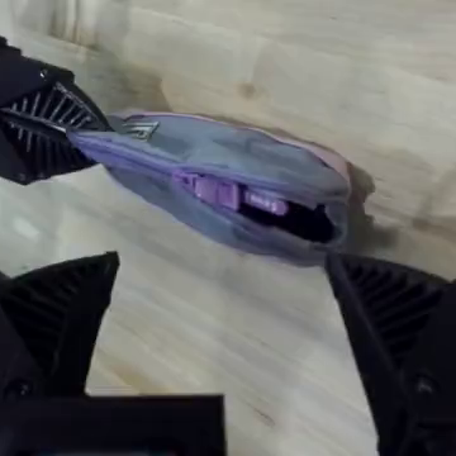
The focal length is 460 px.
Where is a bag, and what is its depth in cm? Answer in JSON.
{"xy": [259, 189], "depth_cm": 27.4}
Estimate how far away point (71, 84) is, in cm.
33.3
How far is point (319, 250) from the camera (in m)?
0.30
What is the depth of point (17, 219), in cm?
53.9
